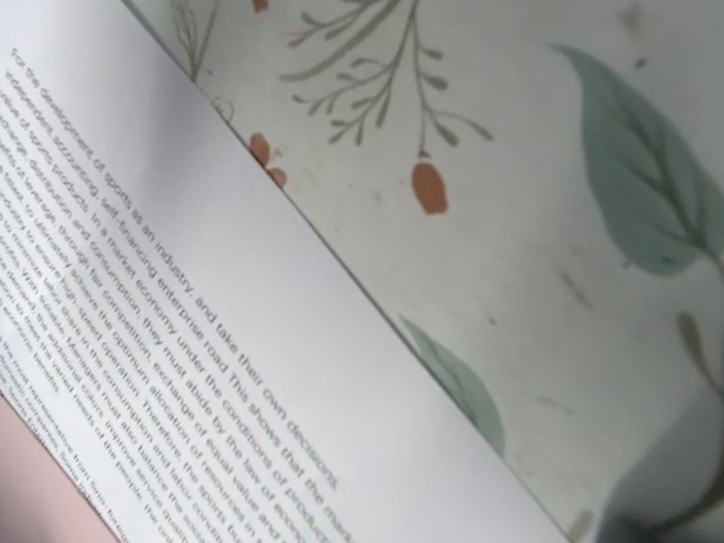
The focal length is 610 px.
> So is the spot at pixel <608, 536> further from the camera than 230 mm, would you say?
no
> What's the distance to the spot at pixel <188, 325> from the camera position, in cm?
13.9 cm
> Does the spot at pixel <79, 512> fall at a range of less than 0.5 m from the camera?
yes
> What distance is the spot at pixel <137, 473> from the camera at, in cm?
16.6 cm
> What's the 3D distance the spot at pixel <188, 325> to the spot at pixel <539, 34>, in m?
0.095 m
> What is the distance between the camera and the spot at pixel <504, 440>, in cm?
10.9 cm
